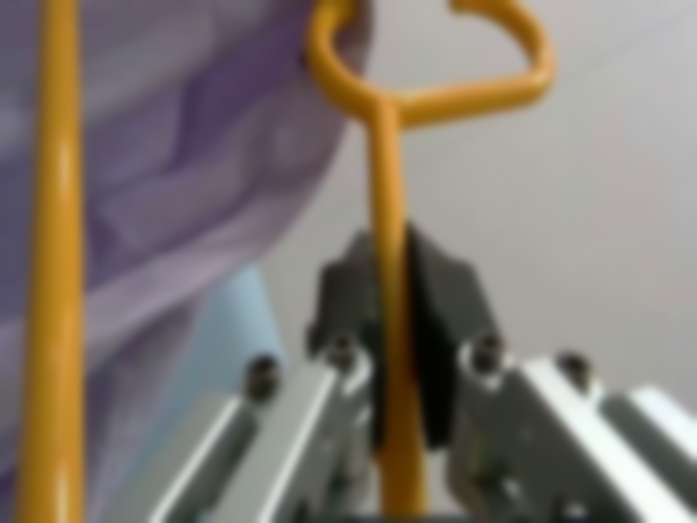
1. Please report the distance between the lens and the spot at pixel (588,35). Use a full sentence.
The distance between the lens and the spot at pixel (588,35) is 650 millimetres.
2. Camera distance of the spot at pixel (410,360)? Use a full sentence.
The camera's distance to the spot at pixel (410,360) comes out to 115 millimetres.
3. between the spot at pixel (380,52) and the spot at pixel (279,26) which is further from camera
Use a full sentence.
Of the spot at pixel (380,52) and the spot at pixel (279,26), the one farther from the camera is the spot at pixel (380,52).
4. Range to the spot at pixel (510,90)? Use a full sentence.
The spot at pixel (510,90) appears at a camera distance of 158 millimetres.
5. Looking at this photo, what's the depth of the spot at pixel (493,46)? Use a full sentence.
Along the camera's viewing axis, the spot at pixel (493,46) is 660 millimetres out.
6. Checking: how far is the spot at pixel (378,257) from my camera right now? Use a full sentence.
The spot at pixel (378,257) lies at roughly 127 millimetres from the camera.
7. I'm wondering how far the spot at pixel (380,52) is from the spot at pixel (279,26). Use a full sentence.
The spot at pixel (279,26) and the spot at pixel (380,52) sit about 536 millimetres from each other.
